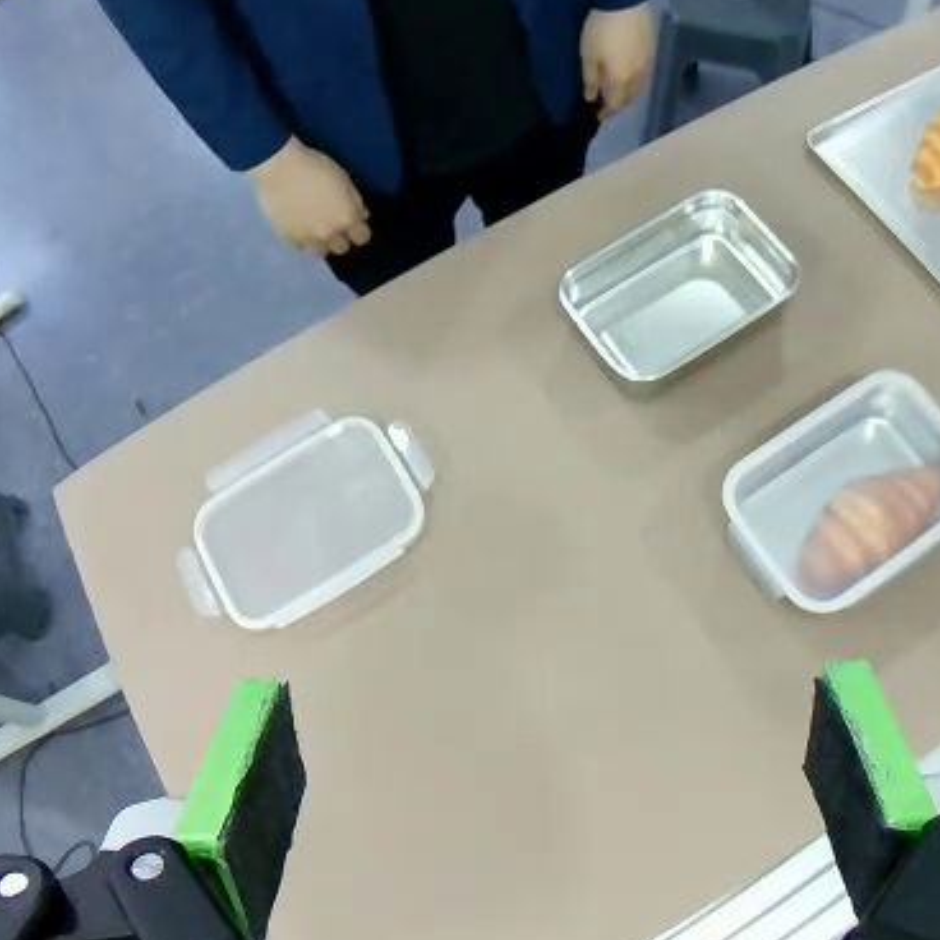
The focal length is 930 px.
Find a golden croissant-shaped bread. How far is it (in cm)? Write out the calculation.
Location: (877, 514)
Opposite edges: (844, 486), (893, 555)
Size in the image = √((893 − 844)² + (555 − 486)²) = 85 px
Real size ≈ 6.5 cm
Depth = focal length × real size / size in the image = 930 × 6.5 / 85 = 71.1 cm
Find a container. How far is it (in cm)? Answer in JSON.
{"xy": [882, 425], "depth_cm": 74.1}
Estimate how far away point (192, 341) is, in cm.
190.1
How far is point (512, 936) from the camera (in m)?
0.616
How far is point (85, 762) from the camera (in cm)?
156.4
